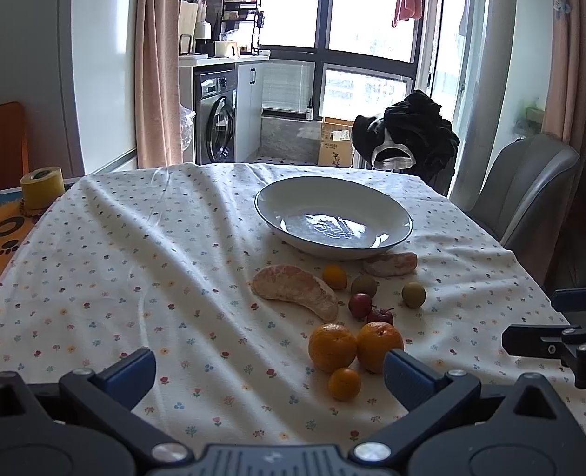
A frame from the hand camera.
the point at (278, 283) distance from lens (centimeters): 34.0
the point at (376, 199) depth (from camera) (centimeters): 50.3
camera-to-point at (267, 272) distance (centimeters): 34.9
the point at (256, 159) depth (centimeters): 289.6
the point at (129, 100) distance from lens (centimeters): 111.9
